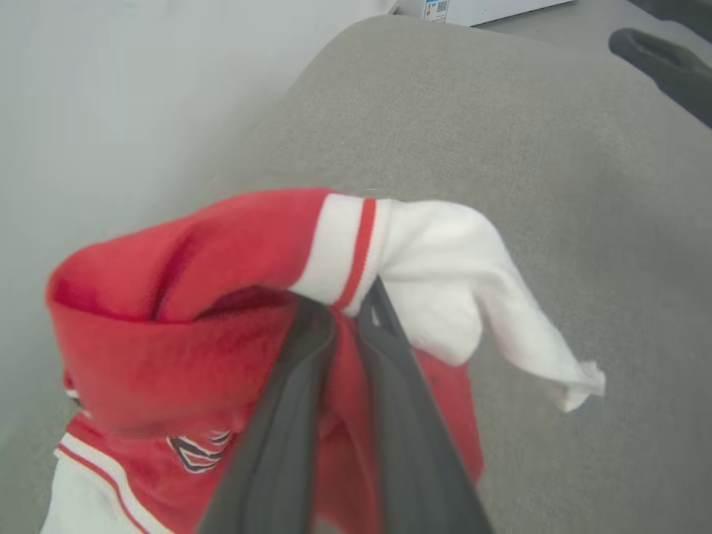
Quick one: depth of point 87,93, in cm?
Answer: 34.8 centimeters.
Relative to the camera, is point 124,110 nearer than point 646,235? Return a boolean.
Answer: False
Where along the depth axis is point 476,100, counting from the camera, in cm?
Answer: 43.2 centimeters.
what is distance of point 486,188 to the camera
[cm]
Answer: 35.7 centimeters.
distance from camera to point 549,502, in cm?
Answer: 23.1 centimeters.
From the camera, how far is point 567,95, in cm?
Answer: 43.4 centimeters.
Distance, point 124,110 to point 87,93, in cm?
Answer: 4.3 centimeters.
